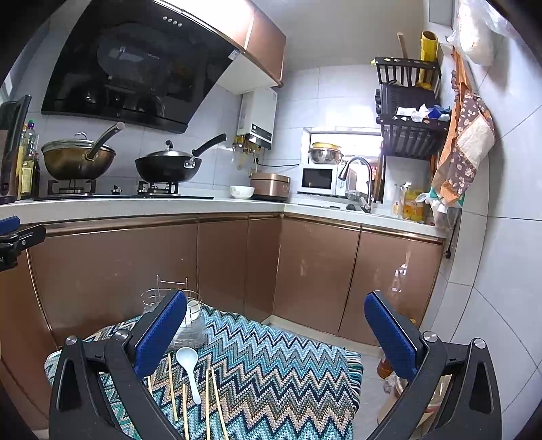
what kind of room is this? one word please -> kitchen
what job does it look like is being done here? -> maybe sorting or picking up utensils
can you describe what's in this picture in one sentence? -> a gripper with blue pads reaches toward a zigzag-patterned cloth holding a white spoon, some chopsticks and a wire rack, with counters, pans and a stove behind it.
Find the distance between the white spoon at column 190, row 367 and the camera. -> The camera depth at the white spoon at column 190, row 367 is 346 millimeters.
